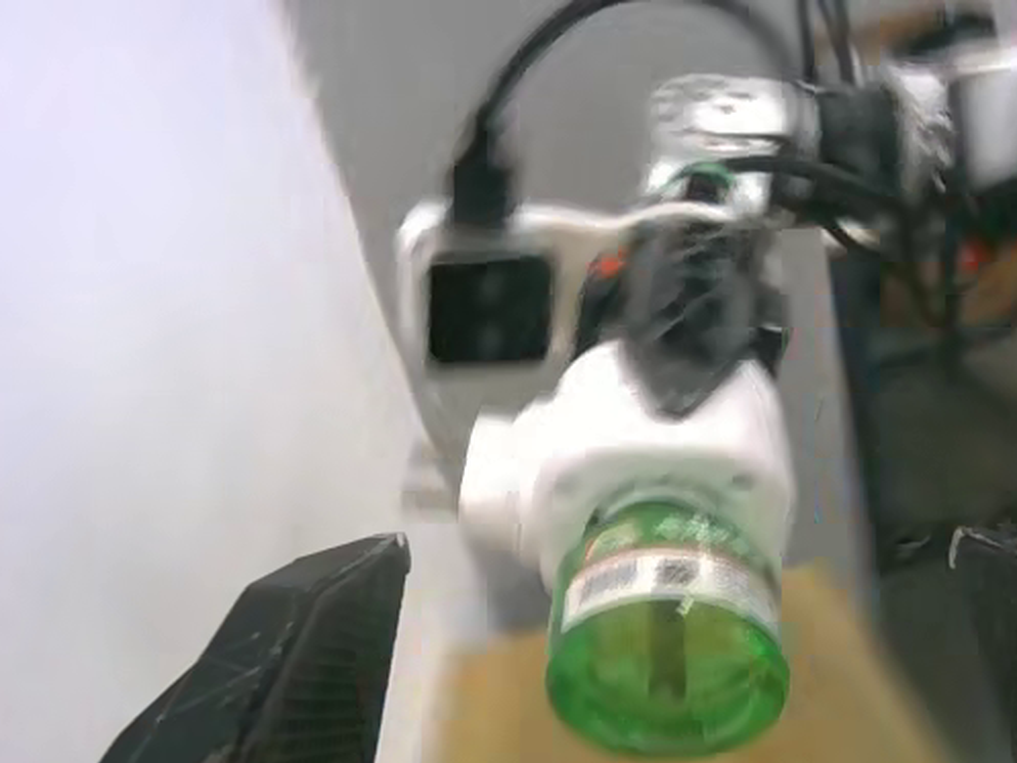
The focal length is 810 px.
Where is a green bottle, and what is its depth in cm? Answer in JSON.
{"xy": [688, 584], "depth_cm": 13.0}
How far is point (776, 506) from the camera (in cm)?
15.6
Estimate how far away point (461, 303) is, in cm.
24.0
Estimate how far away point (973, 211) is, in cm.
32.6
